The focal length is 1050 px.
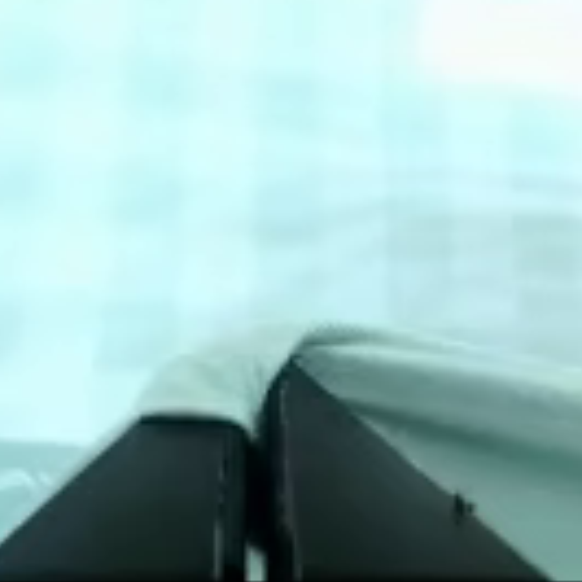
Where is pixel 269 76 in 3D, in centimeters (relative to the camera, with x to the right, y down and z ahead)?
(-1.3, -12.7, 61.7)

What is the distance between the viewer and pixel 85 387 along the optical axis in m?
0.522

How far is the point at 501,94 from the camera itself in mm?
649

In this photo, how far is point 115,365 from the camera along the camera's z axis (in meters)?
0.530

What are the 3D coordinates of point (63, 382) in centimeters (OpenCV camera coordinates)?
(-11.2, 4.5, 51.9)

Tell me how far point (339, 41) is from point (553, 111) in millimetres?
145

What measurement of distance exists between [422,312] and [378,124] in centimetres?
12.2

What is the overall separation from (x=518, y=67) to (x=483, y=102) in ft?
0.105

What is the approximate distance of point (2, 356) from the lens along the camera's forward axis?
1.692 feet

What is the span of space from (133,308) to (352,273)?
4.84 inches

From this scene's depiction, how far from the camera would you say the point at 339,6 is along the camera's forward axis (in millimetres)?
638

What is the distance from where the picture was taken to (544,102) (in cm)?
66.0

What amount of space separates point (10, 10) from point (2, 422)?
238 millimetres

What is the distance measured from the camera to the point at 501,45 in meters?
0.655

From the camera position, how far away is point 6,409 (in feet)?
1.665

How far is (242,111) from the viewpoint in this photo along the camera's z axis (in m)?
0.609

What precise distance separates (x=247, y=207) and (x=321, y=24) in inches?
5.23

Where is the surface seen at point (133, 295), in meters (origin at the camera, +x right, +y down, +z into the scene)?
(-0.082, 0.002, 0.546)
